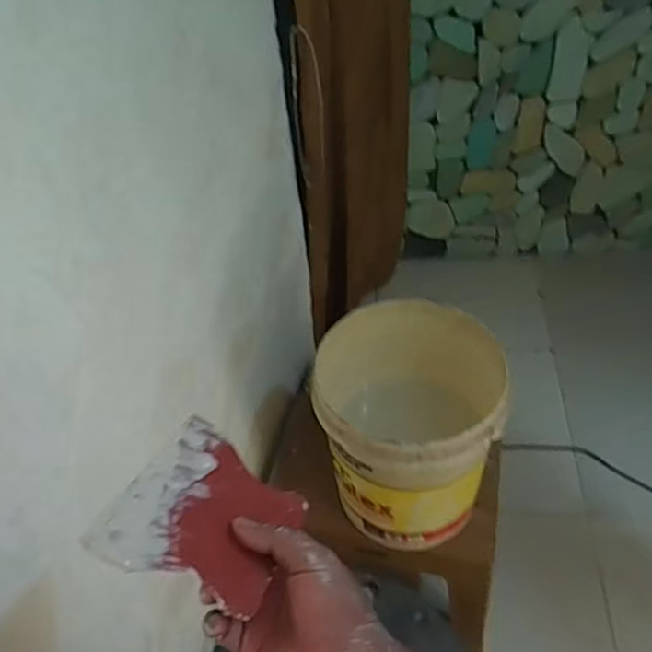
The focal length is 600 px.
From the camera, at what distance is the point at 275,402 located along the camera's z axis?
130.6 cm

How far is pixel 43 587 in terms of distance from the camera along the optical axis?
613 millimetres

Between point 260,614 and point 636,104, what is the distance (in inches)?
71.32

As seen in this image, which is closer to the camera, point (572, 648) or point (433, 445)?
point (433, 445)

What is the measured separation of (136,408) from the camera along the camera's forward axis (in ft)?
2.43

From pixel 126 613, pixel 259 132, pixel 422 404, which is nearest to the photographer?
pixel 126 613

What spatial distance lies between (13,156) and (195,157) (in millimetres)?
326

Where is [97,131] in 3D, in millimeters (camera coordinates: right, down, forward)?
(-229, -195, 598)

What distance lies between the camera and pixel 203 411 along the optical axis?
941 mm

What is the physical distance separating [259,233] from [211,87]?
314mm

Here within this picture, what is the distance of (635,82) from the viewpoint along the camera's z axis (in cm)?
165.9

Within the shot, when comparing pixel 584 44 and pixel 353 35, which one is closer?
pixel 353 35

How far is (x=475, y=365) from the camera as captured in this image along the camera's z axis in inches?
39.94

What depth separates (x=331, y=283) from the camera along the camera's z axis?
5.055 feet

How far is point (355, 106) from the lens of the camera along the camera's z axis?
1.52m

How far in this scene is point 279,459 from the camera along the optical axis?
4.204 ft

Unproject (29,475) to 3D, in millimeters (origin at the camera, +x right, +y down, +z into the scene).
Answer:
(-286, 144, 574)

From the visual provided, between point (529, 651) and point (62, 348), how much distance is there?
1538mm

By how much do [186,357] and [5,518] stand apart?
1.180ft

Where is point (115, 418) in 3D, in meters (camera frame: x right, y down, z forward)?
(-0.245, 0.108, 0.696)

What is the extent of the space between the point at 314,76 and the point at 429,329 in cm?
48.5

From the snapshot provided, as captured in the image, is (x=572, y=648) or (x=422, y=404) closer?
(x=422, y=404)

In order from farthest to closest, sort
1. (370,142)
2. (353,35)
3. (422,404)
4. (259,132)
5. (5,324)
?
(370,142) > (353,35) > (422,404) > (259,132) > (5,324)
